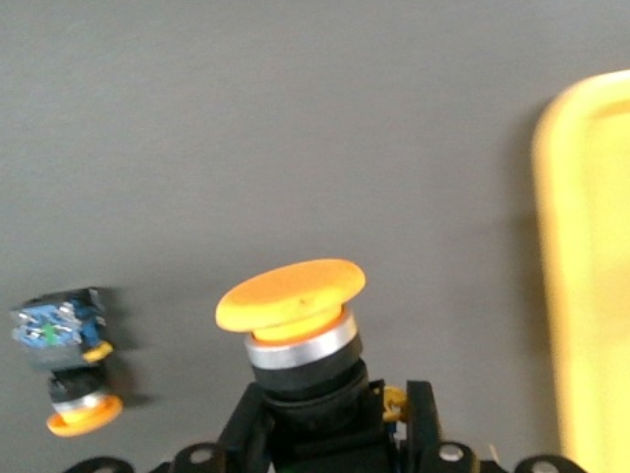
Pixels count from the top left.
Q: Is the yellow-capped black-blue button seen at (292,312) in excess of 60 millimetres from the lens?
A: Yes
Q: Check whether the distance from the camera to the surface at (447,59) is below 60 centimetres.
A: Yes
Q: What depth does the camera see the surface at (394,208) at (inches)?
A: 12.0 inches, roughly.
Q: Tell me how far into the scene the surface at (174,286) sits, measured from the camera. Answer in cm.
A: Roughly 32.8 centimetres from the viewpoint.
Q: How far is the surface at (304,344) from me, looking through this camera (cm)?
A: 14.0 centimetres or so.
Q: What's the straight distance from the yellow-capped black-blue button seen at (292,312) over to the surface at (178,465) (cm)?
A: approx 4.4 centimetres
